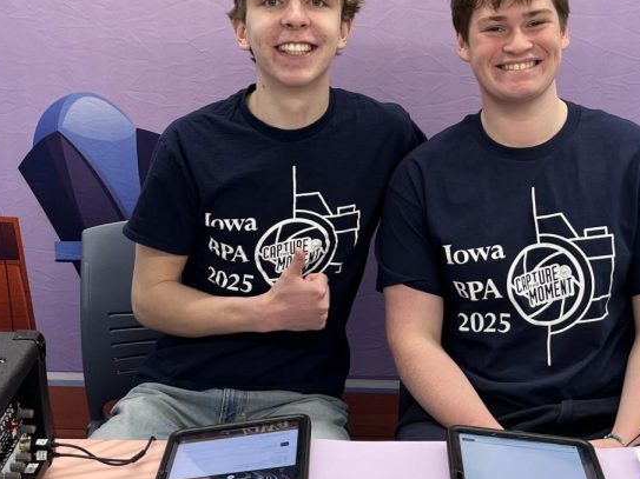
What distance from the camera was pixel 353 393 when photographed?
2179 mm

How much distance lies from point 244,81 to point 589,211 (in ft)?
2.65

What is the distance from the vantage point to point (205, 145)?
1727 millimetres

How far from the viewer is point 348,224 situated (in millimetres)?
1733

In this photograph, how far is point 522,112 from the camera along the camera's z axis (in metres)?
1.62

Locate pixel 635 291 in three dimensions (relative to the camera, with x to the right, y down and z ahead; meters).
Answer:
(0.55, 0.09, 1.62)

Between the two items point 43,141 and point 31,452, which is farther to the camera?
point 43,141

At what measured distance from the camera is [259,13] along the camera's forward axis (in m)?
1.67

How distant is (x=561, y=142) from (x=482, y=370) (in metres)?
0.42

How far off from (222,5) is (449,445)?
112 centimetres

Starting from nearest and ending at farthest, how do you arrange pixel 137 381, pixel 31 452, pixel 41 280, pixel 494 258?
1. pixel 31 452
2. pixel 494 258
3. pixel 137 381
4. pixel 41 280

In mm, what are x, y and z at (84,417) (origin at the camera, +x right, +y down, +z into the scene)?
(-571, 432, 2293)

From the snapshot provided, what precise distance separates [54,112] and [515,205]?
1056 millimetres

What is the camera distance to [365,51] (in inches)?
77.1

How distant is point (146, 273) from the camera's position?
174 centimetres

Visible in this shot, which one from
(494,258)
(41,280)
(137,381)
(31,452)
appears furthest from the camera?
(41,280)

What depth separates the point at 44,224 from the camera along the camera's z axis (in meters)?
2.16

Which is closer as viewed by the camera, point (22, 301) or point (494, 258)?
point (494, 258)

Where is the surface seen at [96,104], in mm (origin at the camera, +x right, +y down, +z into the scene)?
(-487, -296, 2048)

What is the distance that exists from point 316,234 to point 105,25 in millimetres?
683

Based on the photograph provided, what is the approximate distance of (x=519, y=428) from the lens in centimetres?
158

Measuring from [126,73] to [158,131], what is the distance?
14 cm
